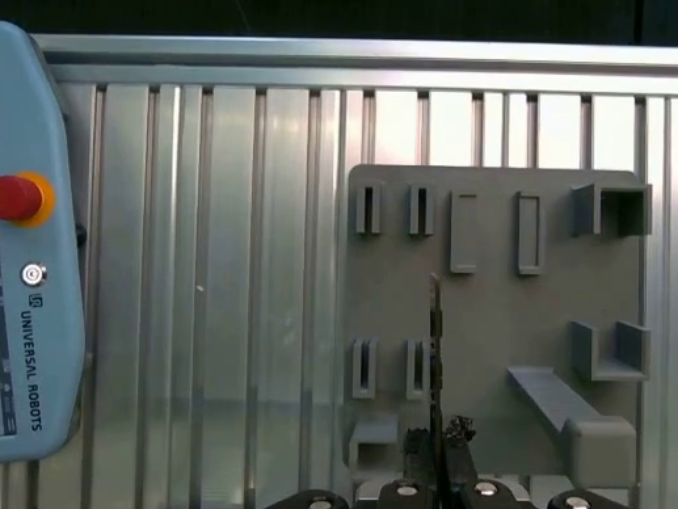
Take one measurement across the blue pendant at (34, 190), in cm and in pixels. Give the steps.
Real span ≈ 28.1 cm
Endpoints: (34, 41), (34, 459)
Span in pixels = 459 − 41 = 418 px
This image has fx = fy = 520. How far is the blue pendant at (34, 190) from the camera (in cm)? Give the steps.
Depth = focal length × real span / span in pixels = 520 × 28.1 / 418 = 35.0 cm
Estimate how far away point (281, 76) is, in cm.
37.9
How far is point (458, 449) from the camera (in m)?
0.143
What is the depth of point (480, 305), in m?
0.369
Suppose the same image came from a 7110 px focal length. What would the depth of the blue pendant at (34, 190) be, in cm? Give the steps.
Depth = focal length × real span / span in pixels = 7110 × 28.1 / 418 = 478.0 cm
